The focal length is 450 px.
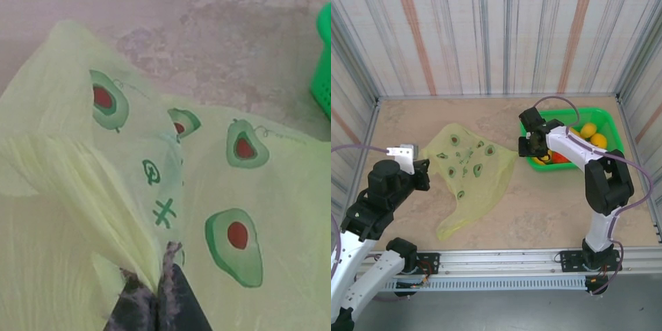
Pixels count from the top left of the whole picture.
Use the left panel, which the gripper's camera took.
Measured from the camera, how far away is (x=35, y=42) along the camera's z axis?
1.610 ft

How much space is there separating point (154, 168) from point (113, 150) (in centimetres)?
3.5

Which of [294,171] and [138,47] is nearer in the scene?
[294,171]

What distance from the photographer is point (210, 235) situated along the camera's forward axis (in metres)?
0.355

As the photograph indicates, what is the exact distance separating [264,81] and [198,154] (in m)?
0.191

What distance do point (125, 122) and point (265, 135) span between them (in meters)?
0.158

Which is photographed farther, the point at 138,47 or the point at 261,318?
the point at 138,47

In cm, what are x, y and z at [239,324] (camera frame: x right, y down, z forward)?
(5.0, 10.8, 32.0)

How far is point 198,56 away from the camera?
1.774 ft

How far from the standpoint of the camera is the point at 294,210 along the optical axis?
1.270 feet

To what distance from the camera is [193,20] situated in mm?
578

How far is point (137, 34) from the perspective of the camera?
53.9 centimetres

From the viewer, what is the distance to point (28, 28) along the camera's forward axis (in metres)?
0.502

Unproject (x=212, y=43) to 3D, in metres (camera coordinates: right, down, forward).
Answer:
(0.060, -0.153, 0.561)

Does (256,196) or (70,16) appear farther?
(70,16)

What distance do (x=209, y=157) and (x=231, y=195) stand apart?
42 millimetres

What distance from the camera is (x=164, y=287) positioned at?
3.43 inches
